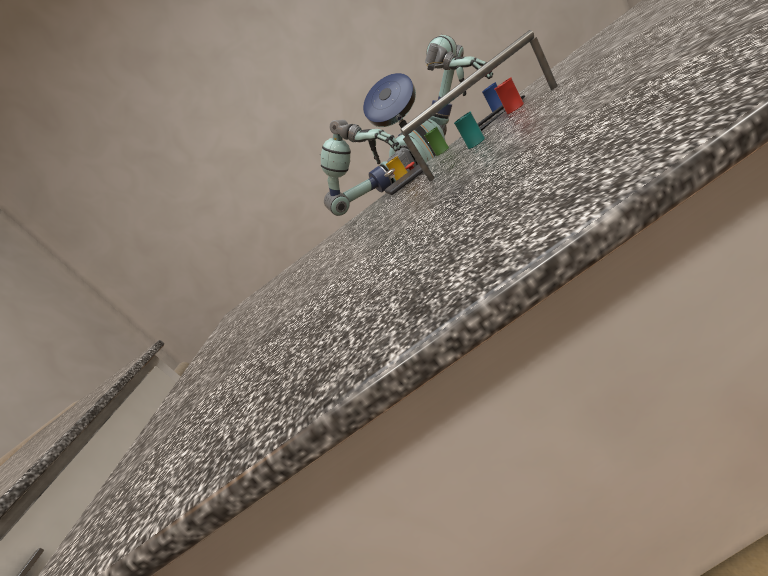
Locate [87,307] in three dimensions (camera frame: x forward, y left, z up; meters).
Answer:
(4.032, 3.408, -0.224)

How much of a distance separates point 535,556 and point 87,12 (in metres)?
5.336

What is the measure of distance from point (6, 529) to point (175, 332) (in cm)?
399.3

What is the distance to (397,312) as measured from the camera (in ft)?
1.594

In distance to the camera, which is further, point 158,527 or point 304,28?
point 304,28

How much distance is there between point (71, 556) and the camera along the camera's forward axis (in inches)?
19.85

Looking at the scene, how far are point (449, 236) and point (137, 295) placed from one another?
4935mm

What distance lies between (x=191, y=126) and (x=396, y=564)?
4.541 metres

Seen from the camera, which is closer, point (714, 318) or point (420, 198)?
point (714, 318)

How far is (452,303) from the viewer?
41.5 centimetres

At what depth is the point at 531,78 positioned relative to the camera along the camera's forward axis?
4273 millimetres

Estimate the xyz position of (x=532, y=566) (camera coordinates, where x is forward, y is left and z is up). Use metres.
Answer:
(0.656, -0.278, -0.521)

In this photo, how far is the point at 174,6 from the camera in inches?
139.58

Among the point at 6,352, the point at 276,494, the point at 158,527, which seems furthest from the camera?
the point at 6,352

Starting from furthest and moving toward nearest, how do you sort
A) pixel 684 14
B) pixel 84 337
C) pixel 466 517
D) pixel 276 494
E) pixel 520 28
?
1. pixel 520 28
2. pixel 84 337
3. pixel 684 14
4. pixel 466 517
5. pixel 276 494

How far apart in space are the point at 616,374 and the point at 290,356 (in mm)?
524

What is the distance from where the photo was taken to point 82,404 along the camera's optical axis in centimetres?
161.2

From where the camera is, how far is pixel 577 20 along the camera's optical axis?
13.614ft

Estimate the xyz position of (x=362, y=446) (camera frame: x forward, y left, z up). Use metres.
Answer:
(0.510, 0.031, -0.230)

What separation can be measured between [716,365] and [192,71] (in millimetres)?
4754

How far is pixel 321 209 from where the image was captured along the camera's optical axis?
4379 mm

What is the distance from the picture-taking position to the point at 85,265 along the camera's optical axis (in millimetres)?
4169

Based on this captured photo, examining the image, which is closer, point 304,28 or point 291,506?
point 291,506
